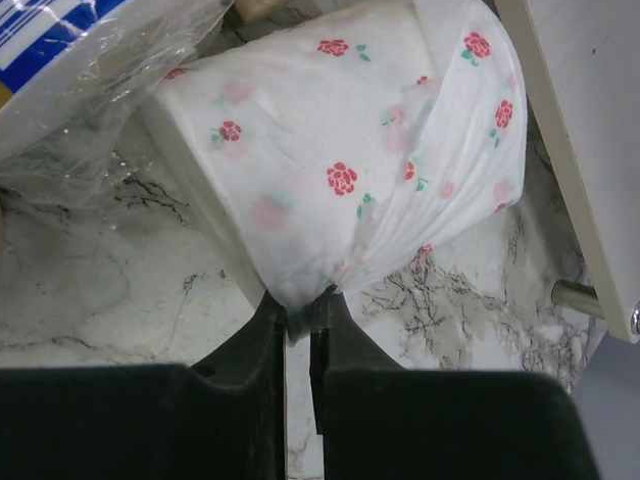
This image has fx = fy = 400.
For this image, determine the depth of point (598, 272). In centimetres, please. 27.9 cm.
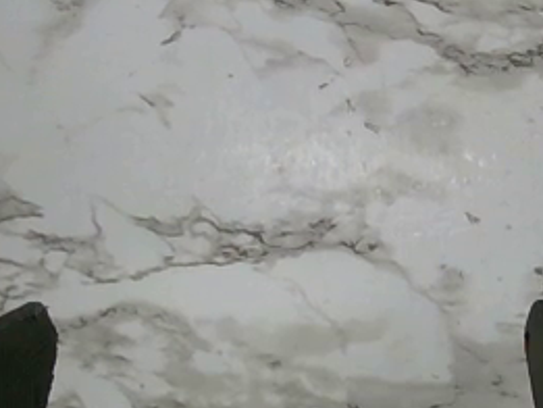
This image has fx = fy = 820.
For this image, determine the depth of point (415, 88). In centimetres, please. 32.5 cm.
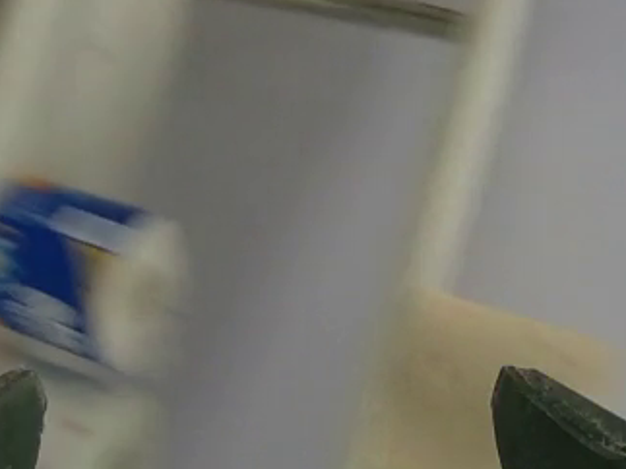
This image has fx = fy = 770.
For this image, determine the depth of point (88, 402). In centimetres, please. 48.8 cm.
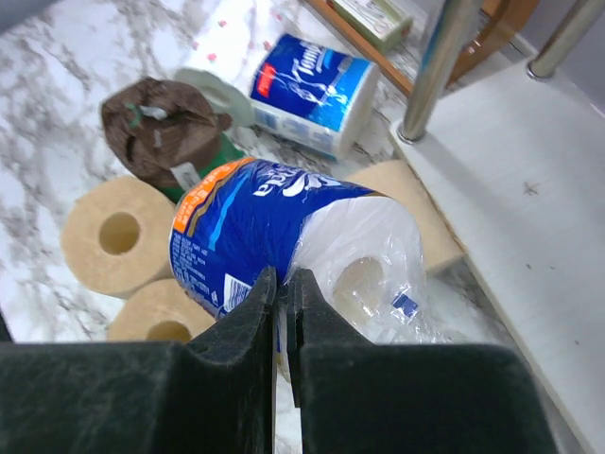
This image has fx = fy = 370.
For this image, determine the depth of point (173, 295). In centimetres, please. 32.0 cm.
